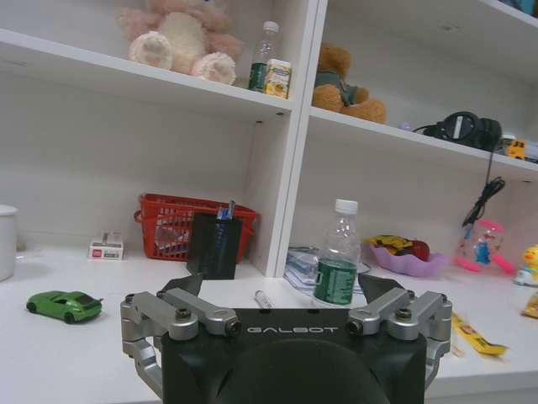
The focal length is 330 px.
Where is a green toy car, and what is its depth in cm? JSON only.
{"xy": [71, 307], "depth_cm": 35.9}
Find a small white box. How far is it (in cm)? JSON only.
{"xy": [107, 246], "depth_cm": 61.4}
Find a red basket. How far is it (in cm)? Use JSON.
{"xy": [165, 216], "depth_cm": 63.2}
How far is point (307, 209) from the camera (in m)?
0.934
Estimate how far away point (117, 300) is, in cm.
44.2
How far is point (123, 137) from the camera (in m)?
0.755
